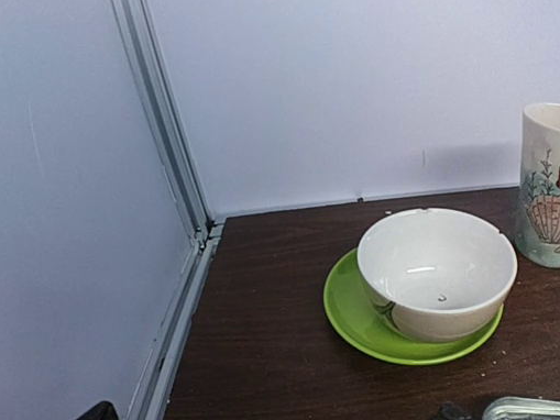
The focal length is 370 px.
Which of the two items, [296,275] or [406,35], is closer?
[296,275]

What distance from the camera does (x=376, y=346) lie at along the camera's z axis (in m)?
0.249

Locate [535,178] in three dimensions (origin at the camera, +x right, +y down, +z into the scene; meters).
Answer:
(0.222, -0.031, 0.271)

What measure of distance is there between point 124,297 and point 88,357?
80 mm

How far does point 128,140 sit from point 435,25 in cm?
37.0

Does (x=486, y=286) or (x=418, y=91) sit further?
(x=418, y=91)

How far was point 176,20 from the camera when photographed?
39.2cm

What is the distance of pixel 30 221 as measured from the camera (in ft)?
0.714

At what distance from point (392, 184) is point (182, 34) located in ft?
1.065

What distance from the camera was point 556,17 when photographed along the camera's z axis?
13.20 inches

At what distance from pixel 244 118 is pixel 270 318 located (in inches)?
9.85

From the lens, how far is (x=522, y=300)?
0.881 feet

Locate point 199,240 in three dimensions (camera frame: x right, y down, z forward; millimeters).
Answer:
(-108, 40, 490)

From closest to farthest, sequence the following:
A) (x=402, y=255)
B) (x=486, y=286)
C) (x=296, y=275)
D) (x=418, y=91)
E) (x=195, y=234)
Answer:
1. (x=486, y=286)
2. (x=402, y=255)
3. (x=296, y=275)
4. (x=418, y=91)
5. (x=195, y=234)

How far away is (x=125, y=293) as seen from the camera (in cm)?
32.4

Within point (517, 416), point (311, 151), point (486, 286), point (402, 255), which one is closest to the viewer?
point (517, 416)

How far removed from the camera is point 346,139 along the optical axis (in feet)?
1.484

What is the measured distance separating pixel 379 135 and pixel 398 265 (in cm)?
20.9

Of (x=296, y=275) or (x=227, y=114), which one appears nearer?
(x=296, y=275)

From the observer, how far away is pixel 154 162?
1.408ft

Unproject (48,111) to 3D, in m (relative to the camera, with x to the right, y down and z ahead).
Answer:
(-0.181, -0.081, 0.247)

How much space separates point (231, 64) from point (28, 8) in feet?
0.798

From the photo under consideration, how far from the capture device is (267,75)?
42.1cm
